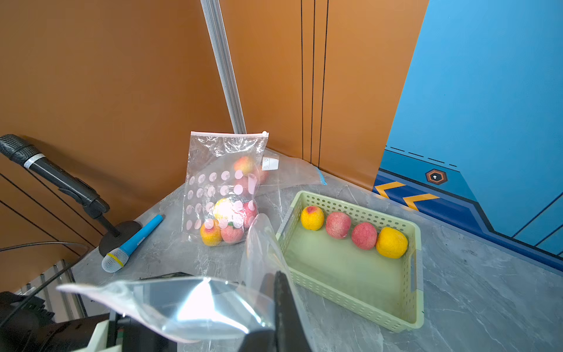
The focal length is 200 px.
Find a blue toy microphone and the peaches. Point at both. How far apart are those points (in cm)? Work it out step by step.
Blue toy microphone: at (133, 240), depth: about 56.4 cm
Peaches: at (337, 225), depth: about 49.7 cm
Offset in the image plane: about 56.5 cm
Depth offset = 56.4 - 49.7 = 6.7 cm
Total distance = sqrt(offset in the image plane^2 + depth offset^2) = sqrt(56.5^2 + 6.7^2) = 56.9 cm
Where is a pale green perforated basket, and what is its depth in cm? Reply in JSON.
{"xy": [359, 308], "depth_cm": 38.3}
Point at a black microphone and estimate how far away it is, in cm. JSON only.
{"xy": [46, 166], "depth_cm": 43.9}
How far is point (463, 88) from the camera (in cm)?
39.7
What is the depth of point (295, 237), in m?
0.548
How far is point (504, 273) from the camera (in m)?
0.439
